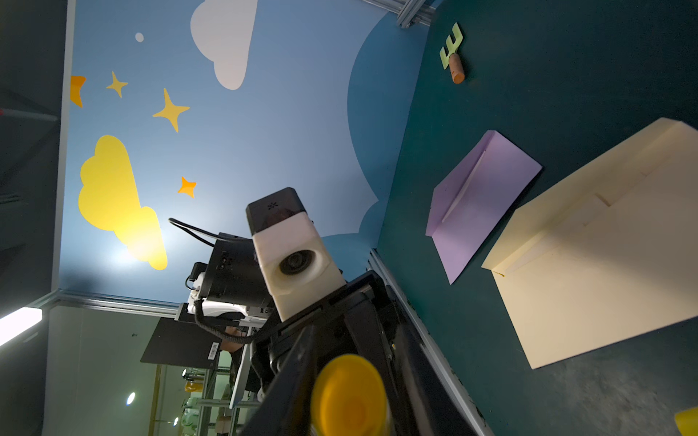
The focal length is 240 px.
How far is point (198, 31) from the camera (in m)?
0.646
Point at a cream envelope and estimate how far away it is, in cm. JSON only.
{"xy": [604, 265], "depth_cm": 21.8}
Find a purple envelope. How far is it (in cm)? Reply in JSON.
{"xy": [484, 200], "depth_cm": 37.7}
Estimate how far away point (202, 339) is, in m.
0.865
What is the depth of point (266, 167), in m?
0.727
